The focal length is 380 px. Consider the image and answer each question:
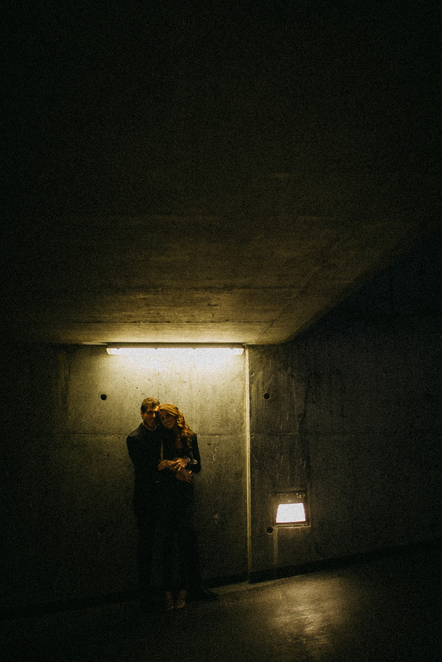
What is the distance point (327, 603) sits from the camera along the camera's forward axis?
15.0 feet

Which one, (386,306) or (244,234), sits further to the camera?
(386,306)

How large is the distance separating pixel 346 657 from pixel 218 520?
2526 mm

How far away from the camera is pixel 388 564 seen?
223 inches

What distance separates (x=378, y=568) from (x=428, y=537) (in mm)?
1198

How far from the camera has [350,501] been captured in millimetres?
5949

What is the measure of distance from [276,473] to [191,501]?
1.43 m

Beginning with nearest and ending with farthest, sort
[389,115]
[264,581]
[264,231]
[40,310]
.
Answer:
1. [389,115]
2. [264,231]
3. [40,310]
4. [264,581]

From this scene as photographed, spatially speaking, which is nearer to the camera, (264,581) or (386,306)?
(264,581)

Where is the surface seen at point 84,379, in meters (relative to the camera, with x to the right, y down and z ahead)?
(-2.12, 0.75, 5.89)

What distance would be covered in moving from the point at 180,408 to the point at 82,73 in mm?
5048

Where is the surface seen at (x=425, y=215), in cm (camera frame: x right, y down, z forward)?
(129, -72, 239)

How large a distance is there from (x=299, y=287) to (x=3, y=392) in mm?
4666

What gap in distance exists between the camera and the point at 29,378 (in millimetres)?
5738

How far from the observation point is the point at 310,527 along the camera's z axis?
18.9 ft

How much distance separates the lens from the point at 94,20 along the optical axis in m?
1.27

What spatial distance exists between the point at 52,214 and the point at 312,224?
160cm

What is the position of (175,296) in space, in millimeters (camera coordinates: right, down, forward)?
(-455, -342, 3787)

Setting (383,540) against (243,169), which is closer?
(243,169)

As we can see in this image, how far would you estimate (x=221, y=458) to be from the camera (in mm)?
5895

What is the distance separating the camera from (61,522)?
547 cm

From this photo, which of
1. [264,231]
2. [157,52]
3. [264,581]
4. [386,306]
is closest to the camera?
[157,52]

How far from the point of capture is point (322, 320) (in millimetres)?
6344
